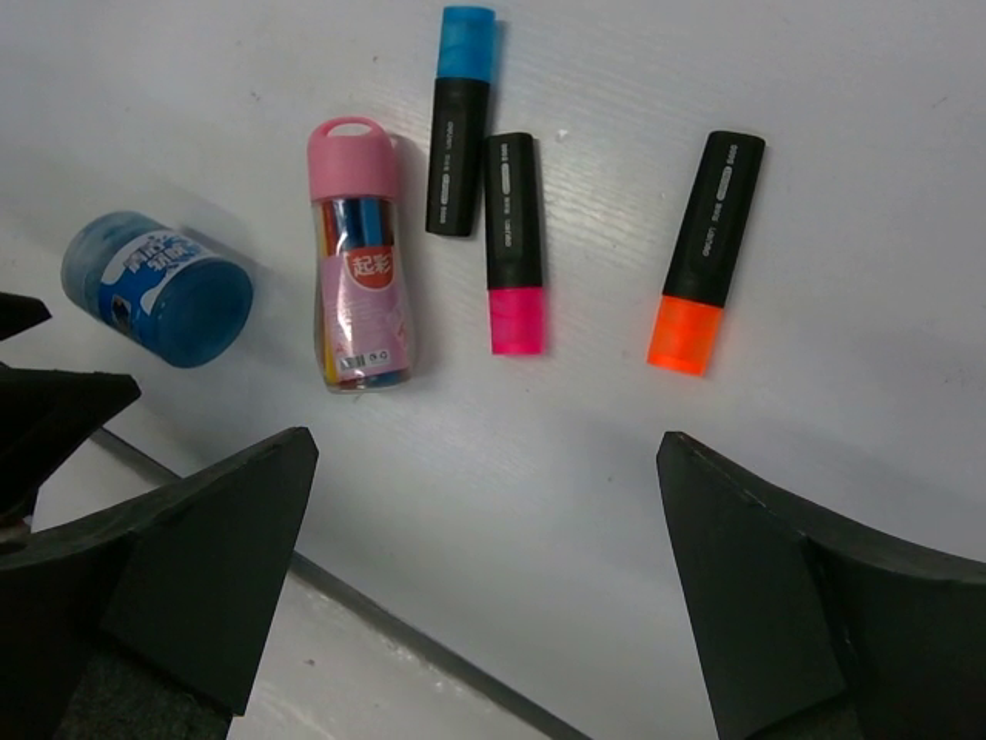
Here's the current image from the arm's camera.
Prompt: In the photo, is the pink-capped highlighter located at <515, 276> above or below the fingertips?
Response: above

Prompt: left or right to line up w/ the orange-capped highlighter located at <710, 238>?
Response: right

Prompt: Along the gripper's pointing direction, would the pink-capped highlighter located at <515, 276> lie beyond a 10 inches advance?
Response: nope

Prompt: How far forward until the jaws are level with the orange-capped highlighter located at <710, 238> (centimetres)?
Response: 12.7 centimetres

